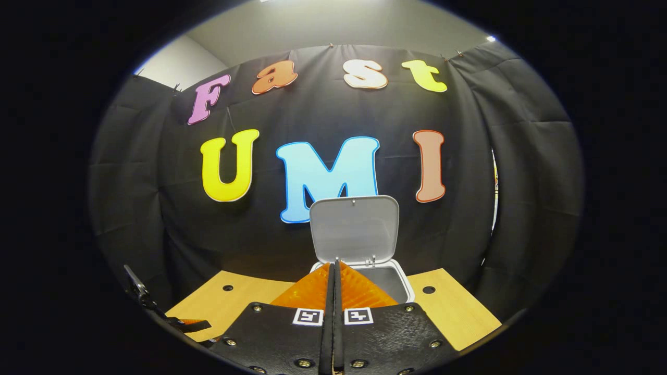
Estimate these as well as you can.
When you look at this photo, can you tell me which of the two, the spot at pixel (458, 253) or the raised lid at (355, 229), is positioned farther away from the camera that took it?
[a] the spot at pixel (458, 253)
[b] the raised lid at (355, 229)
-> a
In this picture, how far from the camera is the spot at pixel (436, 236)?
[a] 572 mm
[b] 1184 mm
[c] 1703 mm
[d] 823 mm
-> a
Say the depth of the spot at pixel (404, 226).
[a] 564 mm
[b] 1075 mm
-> a
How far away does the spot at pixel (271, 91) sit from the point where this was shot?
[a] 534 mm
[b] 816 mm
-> a
